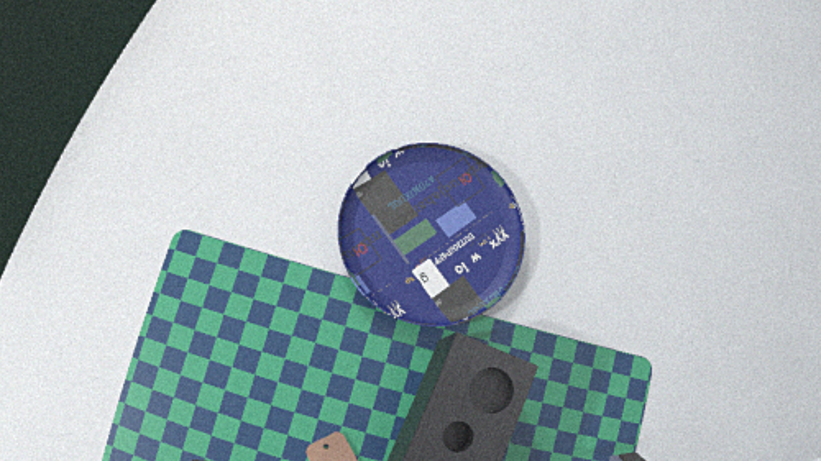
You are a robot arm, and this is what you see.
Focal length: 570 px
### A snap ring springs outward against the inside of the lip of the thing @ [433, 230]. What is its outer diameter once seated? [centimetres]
~13.0 centimetres

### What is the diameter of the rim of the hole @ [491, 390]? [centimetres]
~2.7 centimetres

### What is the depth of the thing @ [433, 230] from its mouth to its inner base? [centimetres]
~0.9 centimetres

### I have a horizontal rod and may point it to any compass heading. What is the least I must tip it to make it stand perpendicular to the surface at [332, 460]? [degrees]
~90°

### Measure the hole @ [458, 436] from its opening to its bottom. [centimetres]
~1.8 centimetres

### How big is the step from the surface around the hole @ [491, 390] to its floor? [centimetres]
~1.2 centimetres

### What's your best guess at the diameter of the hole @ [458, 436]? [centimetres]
~1.8 centimetres

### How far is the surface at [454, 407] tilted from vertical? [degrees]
~90°

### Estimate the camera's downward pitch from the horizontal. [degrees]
~73°

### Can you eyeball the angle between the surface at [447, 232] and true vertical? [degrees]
~90°

